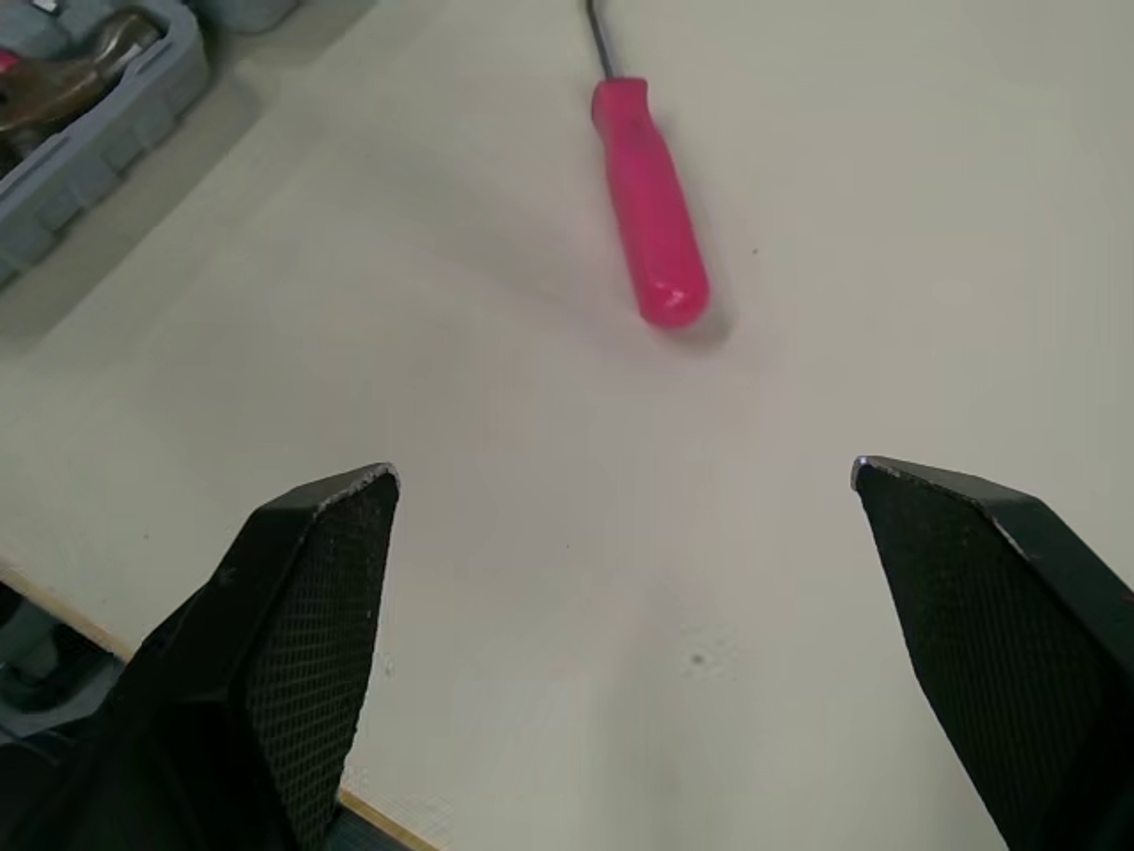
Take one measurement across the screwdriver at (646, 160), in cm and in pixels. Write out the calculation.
Actual span ≈ 2.0 cm
Edges: (606, 172), (669, 155)
Span in pixels = √((669 − 606)² + (172 − 155)²) = 65 px
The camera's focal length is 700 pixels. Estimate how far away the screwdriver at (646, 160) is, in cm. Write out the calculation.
Distance from the camera = focal length × actual span ÷ span in pixels = 700 × 2.0 ÷ 65 = 21.5 cm
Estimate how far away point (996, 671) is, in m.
0.07
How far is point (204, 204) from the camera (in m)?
0.20
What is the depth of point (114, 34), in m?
0.21
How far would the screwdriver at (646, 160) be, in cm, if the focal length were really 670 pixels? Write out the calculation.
Distance from the camera = focal length × actual span ÷ span in pixels = 670 × 2.0 ÷ 65 = 20.6 cm
